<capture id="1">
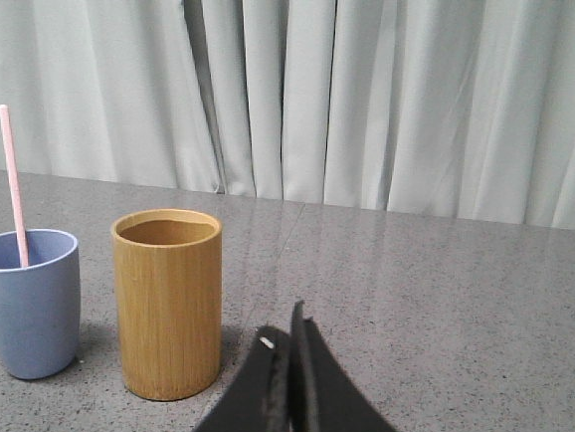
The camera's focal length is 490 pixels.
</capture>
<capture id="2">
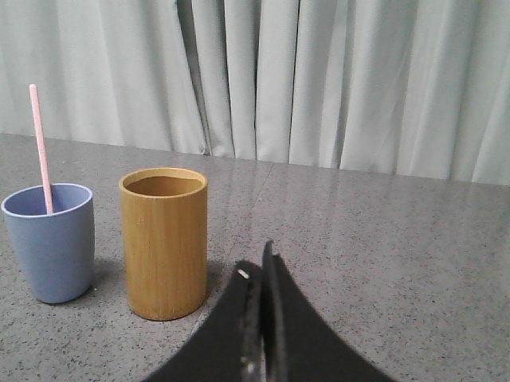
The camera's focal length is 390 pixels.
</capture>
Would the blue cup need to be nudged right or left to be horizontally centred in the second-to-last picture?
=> right
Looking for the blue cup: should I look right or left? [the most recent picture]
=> left
